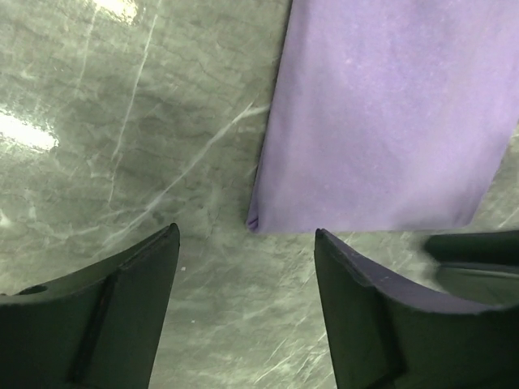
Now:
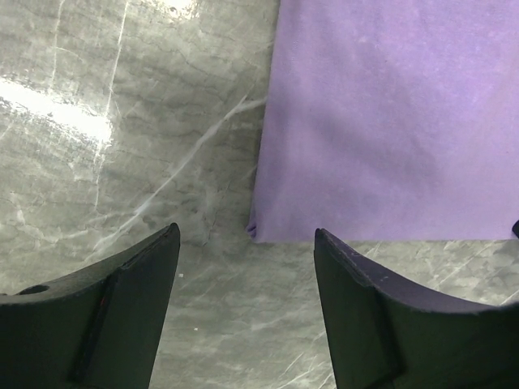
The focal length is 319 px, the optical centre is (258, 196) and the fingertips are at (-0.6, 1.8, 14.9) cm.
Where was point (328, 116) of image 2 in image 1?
[320, 123]
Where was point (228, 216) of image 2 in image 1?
[230, 211]
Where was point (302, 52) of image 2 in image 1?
[306, 68]
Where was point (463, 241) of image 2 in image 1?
[415, 231]
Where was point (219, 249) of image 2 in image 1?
[219, 242]
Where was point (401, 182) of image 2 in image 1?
[373, 180]
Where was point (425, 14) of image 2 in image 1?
[394, 44]
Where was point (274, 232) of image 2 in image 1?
[272, 225]
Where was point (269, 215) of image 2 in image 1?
[269, 209]
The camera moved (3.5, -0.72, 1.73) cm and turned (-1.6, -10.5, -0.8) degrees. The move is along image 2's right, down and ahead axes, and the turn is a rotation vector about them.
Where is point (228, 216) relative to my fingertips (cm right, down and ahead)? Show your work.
In image 1: (230, 211)
Lens distortion: small
With the camera's turn undone = (230, 211) rotated by (1.6, 10.5, 0.8) degrees = (288, 202)
Shift in x = 288 - 228 = 60 px
Pixels from centre = 288 - 258 = 30 px
Depth = (focal length * move right - pixels from centre * move ahead) / shift = (319 * 3.5 - 30 * 1.73) / 60 = (1116.5 - 51.9) / 60 = 1064.6 / 60 = 17.7 cm
Right of the camera = (x - centre x) * depth / focal length = (228 - 258) * 17.7 / 319 = -1.7 cm
Down from the camera = (y - centre y) * depth / focal length = (216 - 196) * 17.7 / 319 = 1.1 cm
From the fingertips = (right, down, depth) - fingertips = (-1.7, 1.1, 17.7) - (-0.6, 1.8, 14.9) = (-1.1, -0.7, 2.8) cm
Between the fingers? no
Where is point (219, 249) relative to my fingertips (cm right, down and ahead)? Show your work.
In image 1: (219, 242)
Lens distortion: small
With the camera's turn undone = (219, 242) rotated by (1.6, 10.5, 0.8) degrees = (277, 233)
Shift in x = 277 - 219 = 58 px
Pixels from centre = 277 - 258 = 19 px
Depth = (focal length * move right - pixels from centre * move ahead) / shift = (319 * 3.5 - 19 * 1.73) / 58 = (1116.5 - 32.87) / 58 = 1083.63 / 58 = 18.7 cm
Right of the camera = (x - centre x) * depth / focal length = (219 - 258) * 18.7 / 319 = -2.3 cm
Down from the camera = (y - centre y) * depth / focal length = (249 - 196) * 18.7 / 319 = 3.1 cm
From the fingertips = (right, down, depth) - fingertips = (-2.3, 3.1, 18.7) - (-0.6, 1.8, 14.9) = (-1.7, 1.3, 3.8) cm
Between the fingers? no
